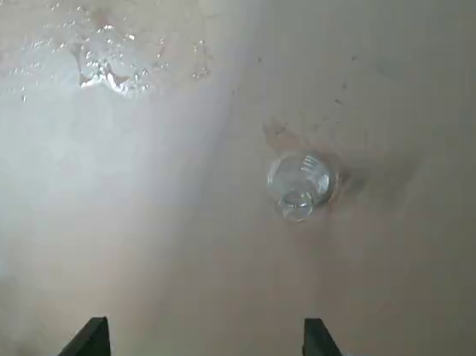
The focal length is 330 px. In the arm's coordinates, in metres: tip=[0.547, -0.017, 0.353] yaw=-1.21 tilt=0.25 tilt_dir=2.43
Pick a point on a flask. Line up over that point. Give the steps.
Flask: at (301, 183)
Where the gripper would land: (273, 188)
Error right in the picture ≈ 0.041 m
Error up in the picture ≈ 0.009 m
Picture right, in the arm's axes = (cos(yaw), sin(yaw)) = (cos(-1.21), sin(-1.21)) = (0.353, -0.936)
Picture up, in the arm's axes = (-sin(yaw), cos(yaw)) = (0.936, 0.353)
Move = error right × picture right + error up × picture up = 0.041 × (0.353, -0.936) + 0.009 × (0.936, 0.353) = (0.023, -0.035) m
New position = tip + move = (0.547, -0.017) + (0.023, -0.035) = (0.570, -0.052) m
Length of the move = √(0.023² + (-0.035)²) = 0.042 m
Lined up to begin with (within 0.02 m)? 0.042 ≥ 0.02, so no
